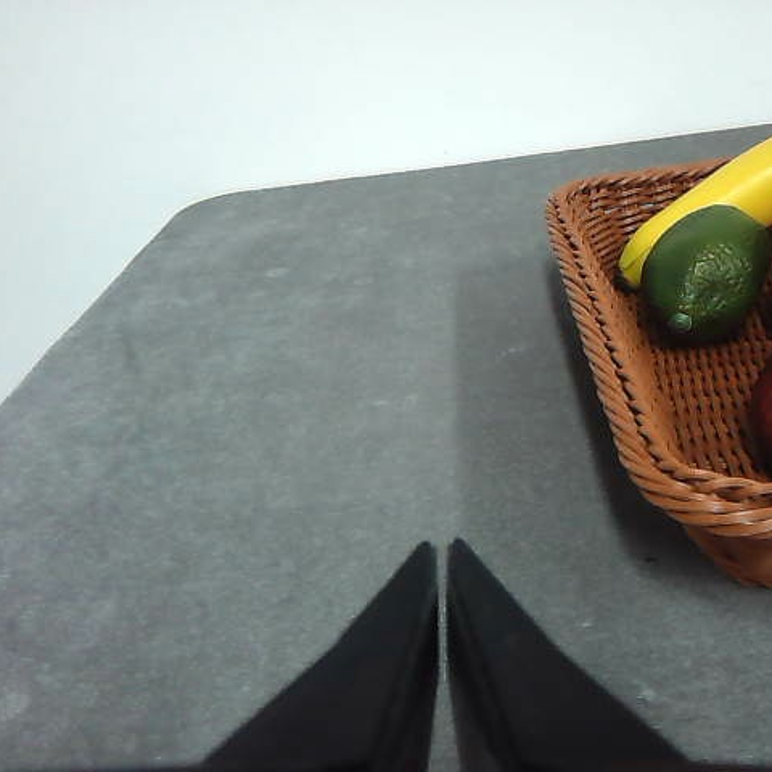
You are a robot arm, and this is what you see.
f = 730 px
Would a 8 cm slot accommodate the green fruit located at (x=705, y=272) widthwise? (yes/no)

Yes

